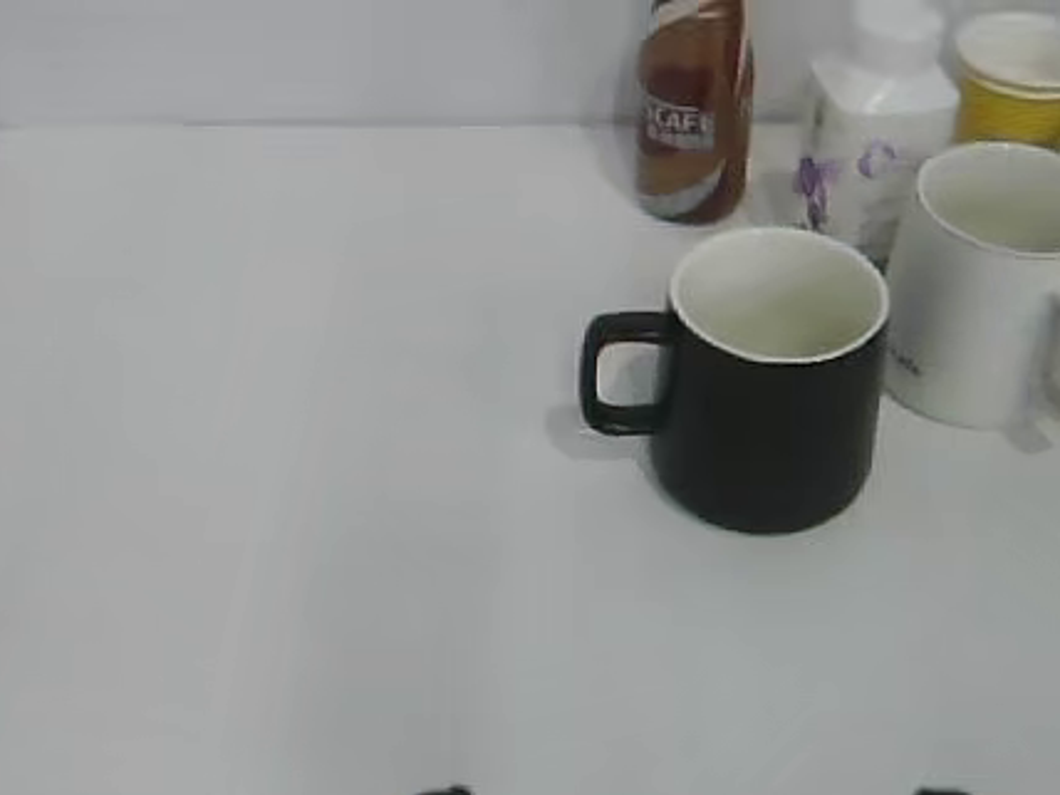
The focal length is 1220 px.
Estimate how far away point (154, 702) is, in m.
0.406
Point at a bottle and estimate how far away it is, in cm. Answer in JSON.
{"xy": [694, 63], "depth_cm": 55.6}
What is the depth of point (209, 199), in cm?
61.3
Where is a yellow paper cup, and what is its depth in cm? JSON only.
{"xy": [1031, 63], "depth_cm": 60.6}
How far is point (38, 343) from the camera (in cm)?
53.2
